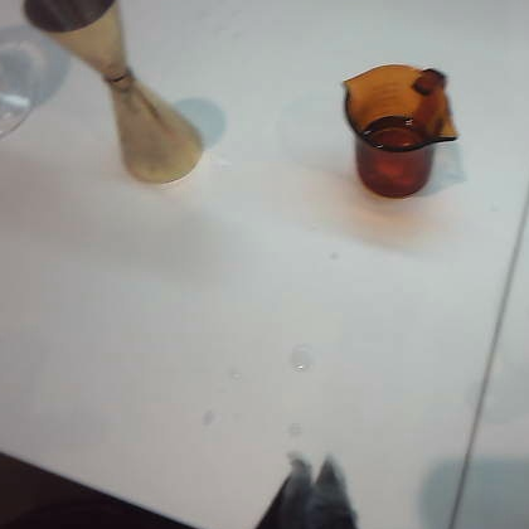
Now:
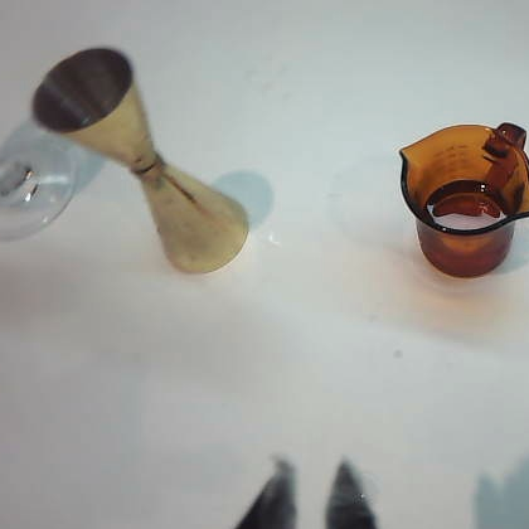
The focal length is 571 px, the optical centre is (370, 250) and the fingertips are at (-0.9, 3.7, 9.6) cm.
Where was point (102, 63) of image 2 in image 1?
out of view
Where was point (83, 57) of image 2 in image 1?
out of view
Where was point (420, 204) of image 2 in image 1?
[359, 129]
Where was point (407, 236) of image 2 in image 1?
[344, 162]
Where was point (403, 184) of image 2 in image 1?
[346, 109]
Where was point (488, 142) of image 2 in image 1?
[416, 82]
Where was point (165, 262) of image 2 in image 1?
[124, 172]
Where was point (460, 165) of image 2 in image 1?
[392, 101]
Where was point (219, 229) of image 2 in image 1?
[178, 144]
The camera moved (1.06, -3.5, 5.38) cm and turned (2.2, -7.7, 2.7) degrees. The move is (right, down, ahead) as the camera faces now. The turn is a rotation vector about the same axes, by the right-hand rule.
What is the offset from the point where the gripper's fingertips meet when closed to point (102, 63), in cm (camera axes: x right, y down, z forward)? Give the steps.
Same point in image 1: out of view, so can't triangulate
Depth by eye ≈ 24.1 cm
Right of the camera = (x − centre x) × depth / focal length = (102 − 370) × 24.1 / 571 = -11.3 cm
Down from the camera = (y − centre y) × depth / focal length = (63 − 250) × 24.1 / 571 = -7.9 cm
Offset = (right, down, depth) − fingertips = (-11.3, -7.9, 24.1) − (-0.9, 3.7, 9.6) = (-10.4, -11.6, 14.5) cm
Between the fingers? no
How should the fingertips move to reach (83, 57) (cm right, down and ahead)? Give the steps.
Same point in image 1: out of view, so can't triangulate
Depth by eye ≈ 24.1 cm
Right of the camera = (x − centre x) × depth / focal length = (83 − 370) × 24.1 / 571 = -12.1 cm
Down from the camera = (y − centre y) × depth / focal length = (57 − 250) × 24.1 / 571 = -8.1 cm
Offset = (right, down, depth) − fingertips = (-12.1, -8.1, 24.1) − (-0.9, 3.7, 9.6) = (-11.2, -11.8, 14.5) cm
Between the fingers? no
